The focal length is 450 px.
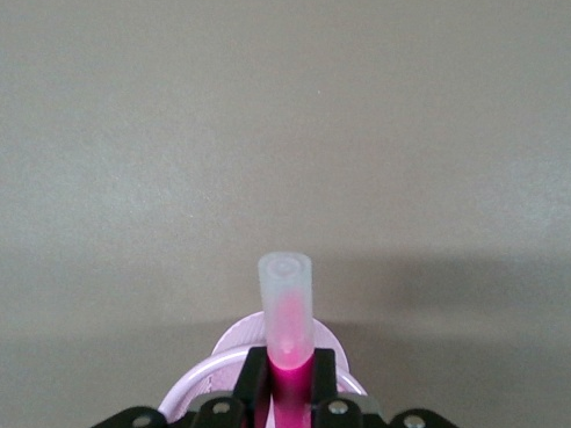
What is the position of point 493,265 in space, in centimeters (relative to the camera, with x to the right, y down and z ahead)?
(12.5, 3.1, 26.1)

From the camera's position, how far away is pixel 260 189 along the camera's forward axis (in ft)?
0.874

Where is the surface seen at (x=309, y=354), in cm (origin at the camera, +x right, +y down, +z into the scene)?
(0.8, 4.5, 14.4)

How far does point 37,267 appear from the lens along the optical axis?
0.269 meters

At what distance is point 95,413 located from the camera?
0.264m

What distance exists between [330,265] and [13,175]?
0.191 meters

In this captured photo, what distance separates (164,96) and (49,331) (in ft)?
0.496

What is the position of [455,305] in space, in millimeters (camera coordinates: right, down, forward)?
(102, 55, 260)

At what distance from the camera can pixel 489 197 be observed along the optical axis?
262mm

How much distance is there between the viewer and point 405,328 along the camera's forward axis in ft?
0.856

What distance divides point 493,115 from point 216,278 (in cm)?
19.2

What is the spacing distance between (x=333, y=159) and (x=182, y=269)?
109 millimetres

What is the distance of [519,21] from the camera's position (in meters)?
0.265

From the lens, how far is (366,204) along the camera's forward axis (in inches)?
10.40

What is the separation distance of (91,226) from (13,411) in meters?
0.114

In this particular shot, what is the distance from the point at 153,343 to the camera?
265 mm

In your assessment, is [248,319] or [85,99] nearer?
[248,319]

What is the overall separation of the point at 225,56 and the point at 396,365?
0.209 metres

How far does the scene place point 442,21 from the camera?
267mm
